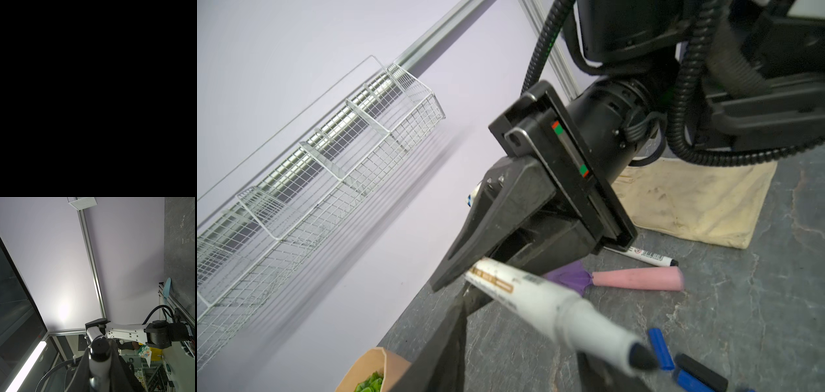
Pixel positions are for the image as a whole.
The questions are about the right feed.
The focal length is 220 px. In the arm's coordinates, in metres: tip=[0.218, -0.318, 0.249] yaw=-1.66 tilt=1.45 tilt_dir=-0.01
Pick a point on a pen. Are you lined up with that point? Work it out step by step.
Pen: pixel (537, 298)
Spot straight below the gripper: (512, 321)
Offset right in the image ≈ 0.024 m
Offset up in the image ≈ -0.010 m (measured in the arm's xy plane; from this camera angle, the point appears above the landing spot)
Image right, in the arm's axes = (cos(yaw), sin(yaw)) = (cos(-1.66), sin(-1.66)) = (-0.089, -0.996)
Image up, in the arm's axes = (-sin(yaw), cos(yaw)) = (0.996, -0.089)
Move = offset right × image right + offset up × image up = 0.024 × (-0.089, -0.996) + (-0.010) × (0.996, -0.089) = (-0.012, -0.023) m
New position = tip + move = (0.218, -0.318) + (-0.012, -0.023) = (0.206, -0.341) m
Length of the move = √((-0.012)² + (-0.023)²) = 0.026 m
Lined up (within 0.02 m)? 0.026 ≥ 0.02, so no
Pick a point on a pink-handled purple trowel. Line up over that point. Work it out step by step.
Pink-handled purple trowel: pixel (635, 278)
Spot straight below the gripper: (512, 321)
Offset right in the image ≈ 0.043 m
Offset up in the image ≈ 0.117 m
Image right, in the arm's axes = (cos(yaw), sin(yaw)) = (cos(-1.66), sin(-1.66)) = (-0.089, -0.996)
Image up, in the arm's axes = (-sin(yaw), cos(yaw)) = (0.996, -0.089)
Move = offset right × image right + offset up × image up = 0.043 × (-0.089, -0.996) + 0.117 × (0.996, -0.089) = (0.113, -0.053) m
New position = tip + move = (0.218, -0.318) + (0.113, -0.053) = (0.331, -0.371) m
Length of the move = √(0.113² + (-0.053)²) = 0.125 m
Already lined up (within 0.02 m)? 0.125 ≥ 0.02, so no
